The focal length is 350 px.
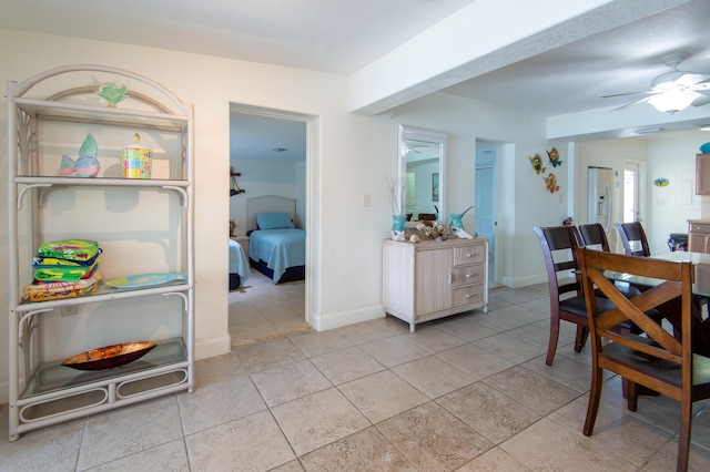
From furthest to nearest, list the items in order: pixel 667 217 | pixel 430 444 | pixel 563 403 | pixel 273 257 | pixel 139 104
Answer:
pixel 667 217, pixel 273 257, pixel 139 104, pixel 563 403, pixel 430 444

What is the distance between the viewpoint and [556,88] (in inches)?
138

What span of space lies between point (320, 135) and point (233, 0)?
4.19 feet

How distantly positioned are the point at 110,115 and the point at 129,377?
5.21 ft

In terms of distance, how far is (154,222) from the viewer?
2.44 m

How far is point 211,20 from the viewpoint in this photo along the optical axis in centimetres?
208

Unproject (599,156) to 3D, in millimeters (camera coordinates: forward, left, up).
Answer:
(5695, -3981, 1291)

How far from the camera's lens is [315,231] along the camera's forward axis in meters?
3.16

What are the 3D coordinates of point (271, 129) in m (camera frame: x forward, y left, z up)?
(4.50, 1.08, 1.38)

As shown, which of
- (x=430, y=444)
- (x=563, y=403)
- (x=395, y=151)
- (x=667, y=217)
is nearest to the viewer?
(x=430, y=444)

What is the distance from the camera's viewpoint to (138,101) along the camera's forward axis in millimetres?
2340

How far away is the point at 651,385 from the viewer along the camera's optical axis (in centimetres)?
149

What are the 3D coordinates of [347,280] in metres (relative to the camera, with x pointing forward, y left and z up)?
(3.27, 0.07, -0.42)

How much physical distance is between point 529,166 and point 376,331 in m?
3.20

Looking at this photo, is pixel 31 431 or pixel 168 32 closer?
pixel 31 431

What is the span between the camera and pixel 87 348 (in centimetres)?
228

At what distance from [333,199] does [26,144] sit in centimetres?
203

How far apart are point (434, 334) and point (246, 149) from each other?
449 cm

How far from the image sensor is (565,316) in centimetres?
237

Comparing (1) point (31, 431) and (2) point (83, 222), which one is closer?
(1) point (31, 431)

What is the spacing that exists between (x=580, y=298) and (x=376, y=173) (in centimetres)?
195

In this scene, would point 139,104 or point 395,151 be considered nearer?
point 139,104

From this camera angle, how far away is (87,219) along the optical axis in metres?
2.25
